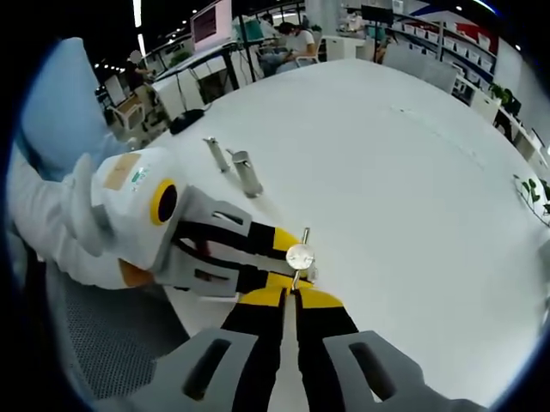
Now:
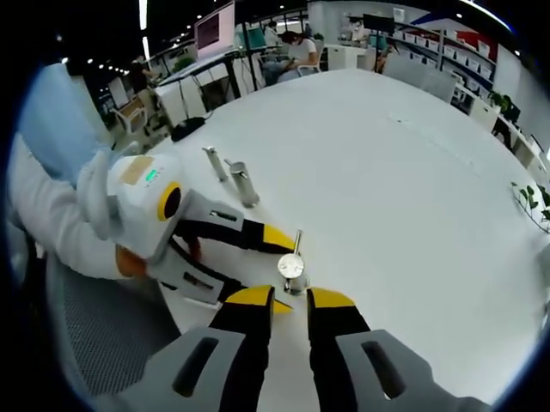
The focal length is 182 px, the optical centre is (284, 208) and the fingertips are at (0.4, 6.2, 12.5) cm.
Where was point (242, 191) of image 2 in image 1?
[245, 181]
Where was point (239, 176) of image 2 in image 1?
[242, 165]
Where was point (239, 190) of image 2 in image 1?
[241, 179]
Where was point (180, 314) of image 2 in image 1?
[188, 318]
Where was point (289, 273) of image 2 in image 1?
[298, 264]
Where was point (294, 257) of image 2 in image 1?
[303, 248]
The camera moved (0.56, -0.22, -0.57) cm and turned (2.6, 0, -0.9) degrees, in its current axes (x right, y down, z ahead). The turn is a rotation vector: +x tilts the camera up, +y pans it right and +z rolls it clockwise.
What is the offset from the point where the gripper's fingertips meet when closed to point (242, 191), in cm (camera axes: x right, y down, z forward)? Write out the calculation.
Match in image 1: (245, 181)
Lens distortion: small
Without the rotation = (245, 181) rotated by (-2.6, 0, 0.9) degrees = (246, 189)
Disparity in x = 246 − 242 = 4 px, too small to triangulate
Estimated depth ≈ 22.3 cm
Right of the camera ≈ -5.3 cm
Down from the camera ≈ -2.1 cm
Offset = (right, down, depth) − fingertips = (-5.3, -2.1, 22.3) − (0.4, 6.2, 12.5) = (-5.7, -8.3, 9.8) cm
Would closing now pinch that exact spot? no
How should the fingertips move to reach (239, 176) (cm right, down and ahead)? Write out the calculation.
Match in image 1: (242, 165)
Lens distortion: small
Without the rotation = (242, 165) rotated by (-2.6, 0, 0.9) degrees = (243, 173)
Disparity in x = 243 − 239 = 4 px, too small to triangulate
Estimated depth ≈ 19.9 cm
Right of the camera ≈ -5.2 cm
Down from the camera ≈ -3.7 cm
Offset = (right, down, depth) − fingertips = (-5.2, -3.7, 19.9) − (0.4, 6.2, 12.5) = (-5.6, -9.9, 7.4) cm
Would closing now pinch that exact spot? no
